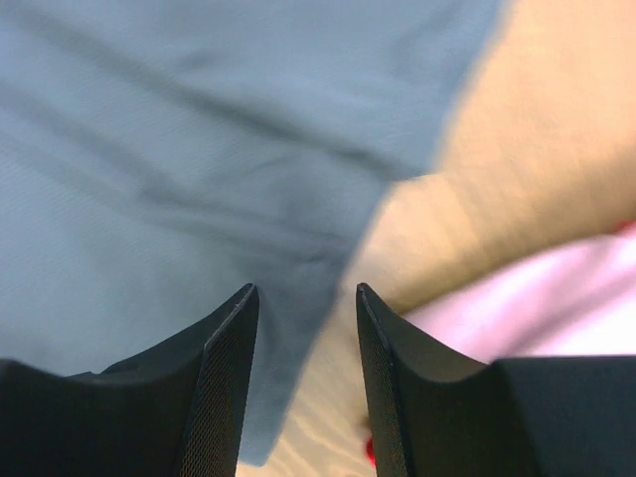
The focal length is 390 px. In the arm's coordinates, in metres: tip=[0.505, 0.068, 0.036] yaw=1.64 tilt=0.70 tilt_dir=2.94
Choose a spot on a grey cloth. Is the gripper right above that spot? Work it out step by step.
Grey cloth: at (200, 148)
Spot straight below the gripper: (296, 278)
Gap right in the picture ≈ -0.035 m
Gap up in the picture ≈ 0.055 m
Picture right, in the arm's axes = (cos(yaw), sin(yaw)) = (cos(1.64), sin(1.64)) = (-0.069, 0.998)
Picture up, in the arm's axes = (-sin(yaw), cos(yaw)) = (-0.998, -0.069)
Move = gap right × picture right + gap up × picture up = -0.035 × (-0.069, 0.998) + 0.055 × (-0.998, -0.069) = (-0.052, -0.039) m
New position = tip + move = (0.505, 0.068) + (-0.052, -0.039) = (0.453, 0.029) m
Distance to move = √((-0.052)² + (-0.039)²) = 0.065 m
Lined up (within 0.02 m)? 0.065 ≥ 0.02, so no
